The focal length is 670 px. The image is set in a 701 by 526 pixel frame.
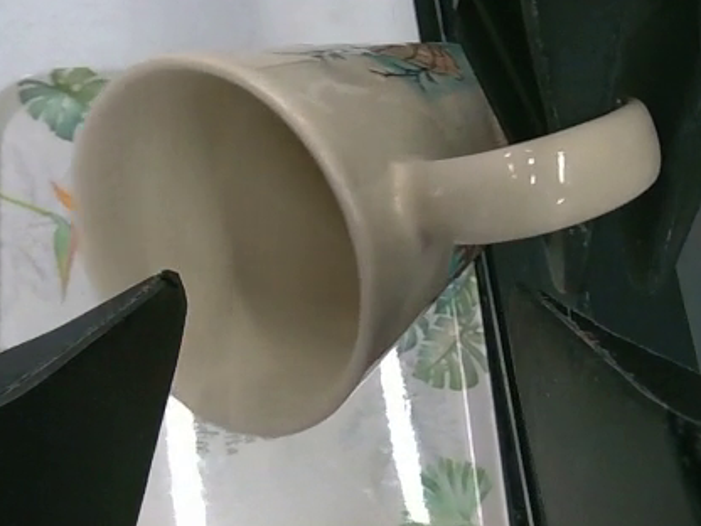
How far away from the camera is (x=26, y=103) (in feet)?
1.44

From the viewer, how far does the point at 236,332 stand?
181 millimetres

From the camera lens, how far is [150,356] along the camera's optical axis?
0.13 m

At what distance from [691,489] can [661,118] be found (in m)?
0.09

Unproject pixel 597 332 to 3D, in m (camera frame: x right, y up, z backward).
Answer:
(0.040, -0.011, -0.107)

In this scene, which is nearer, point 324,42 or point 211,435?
point 211,435

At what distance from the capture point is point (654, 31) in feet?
0.40

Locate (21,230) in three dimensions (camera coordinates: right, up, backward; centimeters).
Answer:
(-21.1, 2.1, -42.5)

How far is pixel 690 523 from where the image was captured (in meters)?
0.07

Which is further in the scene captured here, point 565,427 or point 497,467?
point 497,467

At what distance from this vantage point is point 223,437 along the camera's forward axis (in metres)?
0.41

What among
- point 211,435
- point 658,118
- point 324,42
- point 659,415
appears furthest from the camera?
point 324,42

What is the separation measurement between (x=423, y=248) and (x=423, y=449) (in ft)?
1.04

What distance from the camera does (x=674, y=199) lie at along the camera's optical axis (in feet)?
0.45

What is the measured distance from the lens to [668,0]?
118 mm

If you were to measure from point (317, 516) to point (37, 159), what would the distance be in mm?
290

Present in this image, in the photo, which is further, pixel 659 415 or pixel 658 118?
pixel 658 118

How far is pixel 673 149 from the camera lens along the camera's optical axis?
13.1 centimetres

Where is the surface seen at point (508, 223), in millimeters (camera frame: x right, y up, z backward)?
(29, 7, -123)

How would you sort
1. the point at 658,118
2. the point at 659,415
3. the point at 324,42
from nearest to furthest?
the point at 659,415 → the point at 658,118 → the point at 324,42

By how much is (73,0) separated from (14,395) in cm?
44.8

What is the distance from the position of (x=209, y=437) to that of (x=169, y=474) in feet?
0.10

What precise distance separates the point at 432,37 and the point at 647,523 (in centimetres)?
44.4
